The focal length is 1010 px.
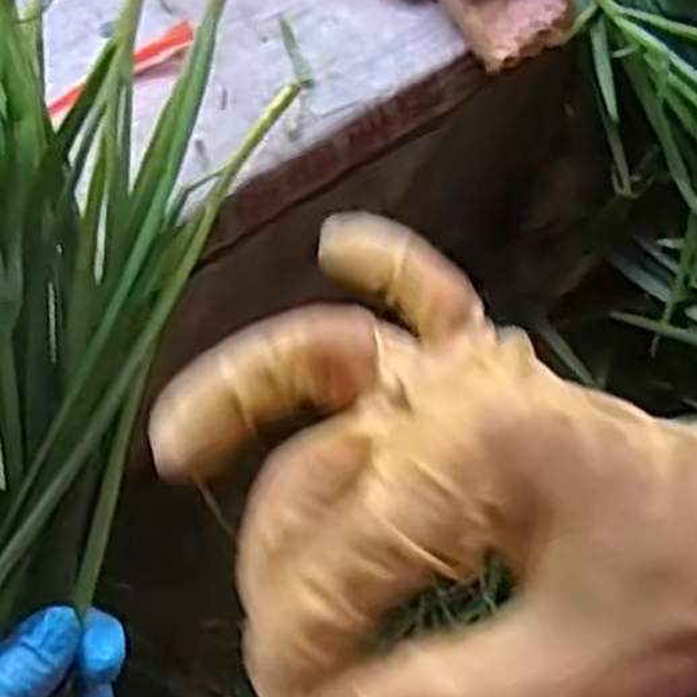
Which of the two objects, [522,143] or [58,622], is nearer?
[58,622]

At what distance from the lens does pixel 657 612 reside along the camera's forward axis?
0.650ft

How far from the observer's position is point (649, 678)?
199 millimetres

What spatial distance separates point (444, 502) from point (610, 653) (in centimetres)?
4.3

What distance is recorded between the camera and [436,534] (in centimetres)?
19.9

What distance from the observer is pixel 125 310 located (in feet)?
1.03

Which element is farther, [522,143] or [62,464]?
[522,143]

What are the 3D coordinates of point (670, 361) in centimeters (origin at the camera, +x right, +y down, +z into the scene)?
(20.9, 0.8, 64.9)

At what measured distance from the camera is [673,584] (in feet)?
0.65

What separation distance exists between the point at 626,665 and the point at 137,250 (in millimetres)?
193

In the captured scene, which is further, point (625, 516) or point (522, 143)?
point (522, 143)

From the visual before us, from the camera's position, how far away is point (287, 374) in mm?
237

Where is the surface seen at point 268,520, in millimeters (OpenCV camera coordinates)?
(-17, 37, 219)

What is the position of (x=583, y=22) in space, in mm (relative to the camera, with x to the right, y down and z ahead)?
(135, -188, 570)

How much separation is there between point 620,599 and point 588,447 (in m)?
0.03

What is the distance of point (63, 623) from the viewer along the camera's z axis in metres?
0.31

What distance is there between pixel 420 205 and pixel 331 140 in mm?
186

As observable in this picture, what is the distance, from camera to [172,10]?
0.56 meters

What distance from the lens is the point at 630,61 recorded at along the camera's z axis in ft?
1.88

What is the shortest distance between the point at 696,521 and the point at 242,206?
37.1 centimetres

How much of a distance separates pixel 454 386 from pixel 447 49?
1.242 ft

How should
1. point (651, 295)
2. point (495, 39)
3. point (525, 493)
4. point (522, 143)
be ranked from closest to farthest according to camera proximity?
point (525, 493)
point (495, 39)
point (651, 295)
point (522, 143)

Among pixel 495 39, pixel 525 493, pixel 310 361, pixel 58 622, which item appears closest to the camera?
pixel 525 493
